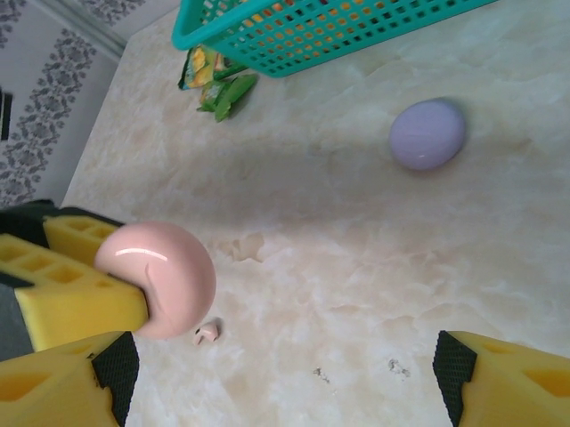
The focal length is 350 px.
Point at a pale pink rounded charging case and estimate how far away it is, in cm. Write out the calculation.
Position in the image: (155, 255)
Edges: (128, 224), (194, 327)
Apparent size = √((194 - 128)² + (327 - 224)²) = 122 px
Actual size ≈ 4.7 cm
Depth = focal length × actual size / apparent size = 350 × 4.7 / 122 = 13.5 cm
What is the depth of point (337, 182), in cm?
28.4
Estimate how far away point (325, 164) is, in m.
0.298
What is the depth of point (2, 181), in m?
0.631
